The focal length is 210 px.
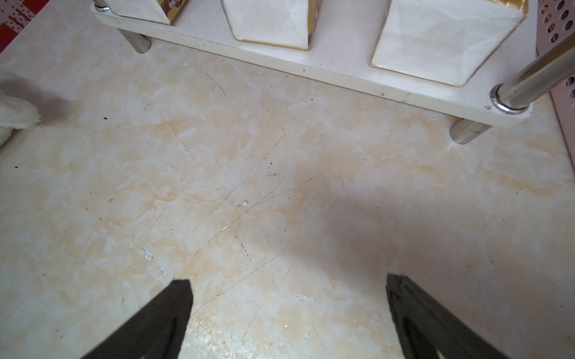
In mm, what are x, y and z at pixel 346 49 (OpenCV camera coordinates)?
(61, -126, 219)

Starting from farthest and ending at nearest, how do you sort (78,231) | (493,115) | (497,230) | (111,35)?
(111,35), (78,231), (497,230), (493,115)

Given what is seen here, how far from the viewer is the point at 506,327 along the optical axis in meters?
0.199

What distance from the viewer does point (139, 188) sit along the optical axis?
26.5 centimetres

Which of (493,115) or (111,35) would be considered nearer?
(493,115)

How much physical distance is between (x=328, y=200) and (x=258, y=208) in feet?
0.262

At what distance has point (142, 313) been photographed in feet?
0.243

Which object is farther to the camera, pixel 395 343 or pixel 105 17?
pixel 105 17

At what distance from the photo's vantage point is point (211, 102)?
0.965ft

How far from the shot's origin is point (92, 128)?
296 millimetres

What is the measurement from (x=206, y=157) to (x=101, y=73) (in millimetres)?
227

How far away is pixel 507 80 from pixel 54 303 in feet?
1.661

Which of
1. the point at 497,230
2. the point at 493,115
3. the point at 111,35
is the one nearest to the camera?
the point at 493,115

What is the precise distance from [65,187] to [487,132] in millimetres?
525

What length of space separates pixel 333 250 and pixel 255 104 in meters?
0.199

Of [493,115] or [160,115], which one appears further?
[160,115]

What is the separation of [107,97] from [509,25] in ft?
1.469

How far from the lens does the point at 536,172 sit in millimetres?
236

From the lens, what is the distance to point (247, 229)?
242 millimetres

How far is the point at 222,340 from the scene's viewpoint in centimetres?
21.3

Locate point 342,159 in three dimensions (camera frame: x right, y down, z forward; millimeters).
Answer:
(66, -23, 257)

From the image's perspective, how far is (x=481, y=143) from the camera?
0.250 m

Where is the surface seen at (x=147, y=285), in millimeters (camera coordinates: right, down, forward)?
(-151, 107, 233)
